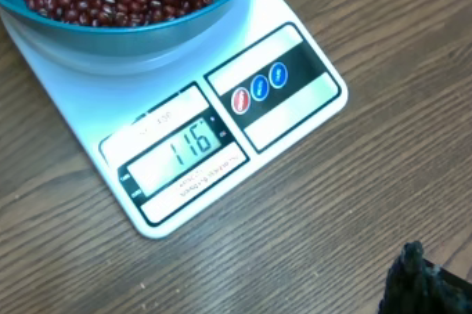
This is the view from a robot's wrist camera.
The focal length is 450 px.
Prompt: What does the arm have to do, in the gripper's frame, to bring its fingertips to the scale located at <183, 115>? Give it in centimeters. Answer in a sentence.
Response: Move the gripper 0.2 centimeters to the right, 4.0 centimeters down and 16.1 centimeters forward.

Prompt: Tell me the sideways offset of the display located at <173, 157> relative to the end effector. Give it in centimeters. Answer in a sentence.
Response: The TCP must translate sideways to align with the display located at <173, 157>, by 0.3 centimeters to the left.

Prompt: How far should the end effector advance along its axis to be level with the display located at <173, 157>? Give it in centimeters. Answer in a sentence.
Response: The remaining forward travel before the fingers are even with the display located at <173, 157> is 14.6 centimeters.

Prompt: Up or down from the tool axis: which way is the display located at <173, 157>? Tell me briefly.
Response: Move down.

